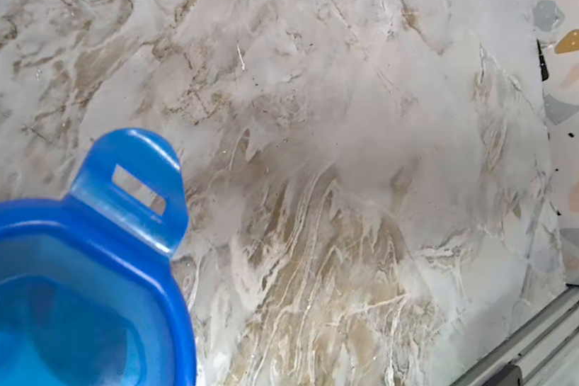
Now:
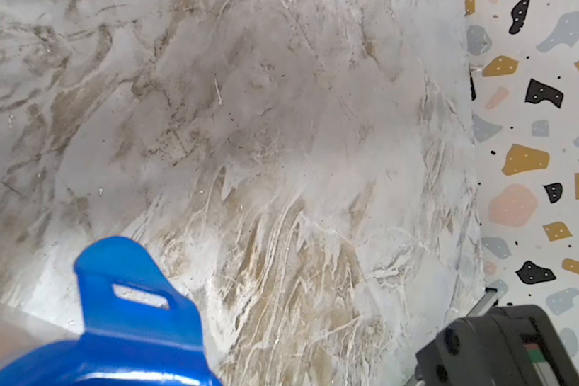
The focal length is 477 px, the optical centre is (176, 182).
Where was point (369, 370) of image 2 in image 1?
[418, 352]
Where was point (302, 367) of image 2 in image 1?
[338, 338]
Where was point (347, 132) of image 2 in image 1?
[386, 103]
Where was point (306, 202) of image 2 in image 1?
[340, 171]
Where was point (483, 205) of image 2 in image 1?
[561, 193]
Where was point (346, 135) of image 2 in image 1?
[385, 106]
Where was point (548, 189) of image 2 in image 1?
out of view
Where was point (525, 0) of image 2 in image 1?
out of view
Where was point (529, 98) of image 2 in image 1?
out of view
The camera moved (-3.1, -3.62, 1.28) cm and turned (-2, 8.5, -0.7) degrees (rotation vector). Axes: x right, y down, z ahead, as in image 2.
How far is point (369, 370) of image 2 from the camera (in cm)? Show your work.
Same point in image 1: (418, 352)
Lens distortion: small, but non-square pixels can throw off triangulation
Depth by eye ≈ 45.1 cm
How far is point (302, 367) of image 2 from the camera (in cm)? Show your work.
Same point in image 1: (338, 338)
Lens distortion: small, but non-square pixels can throw off triangulation
Depth by eye ≈ 38.0 cm
